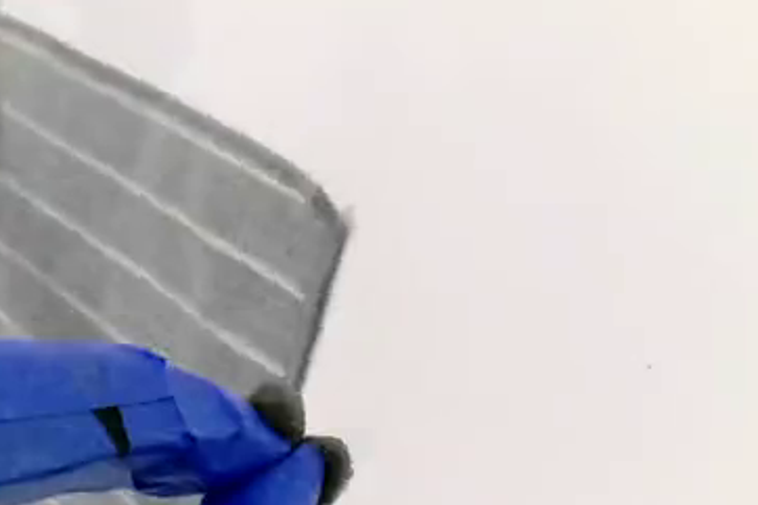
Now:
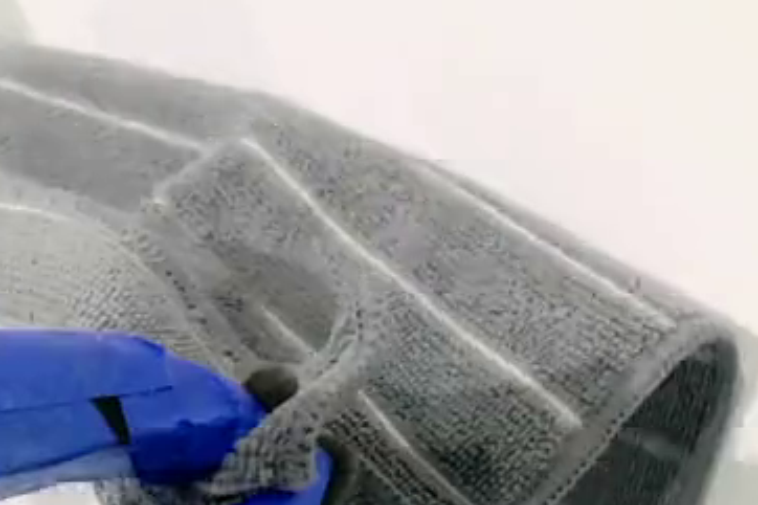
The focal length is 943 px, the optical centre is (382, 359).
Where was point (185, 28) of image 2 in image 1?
[210, 75]
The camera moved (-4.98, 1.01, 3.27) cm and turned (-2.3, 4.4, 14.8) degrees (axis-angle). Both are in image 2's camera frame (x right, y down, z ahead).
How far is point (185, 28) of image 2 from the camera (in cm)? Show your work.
In image 1: (210, 75)
Lens distortion: small
Without the rotation = (210, 75) rotated by (2.3, -4.4, -14.8) degrees = (58, 92)
Disparity in x = 58 - 185 = -127 px
Pixels from centre = 58 - 382 = -324 px
Depth = (focal length · move right - pixels from centre · move ahead) / disparity = (943 · (-4.98) - (-324) · 3.27) / (-127) = (-4696.14 - (-1059.48)) / (-127) = -3636.66 / (-127) = 28.6 cm
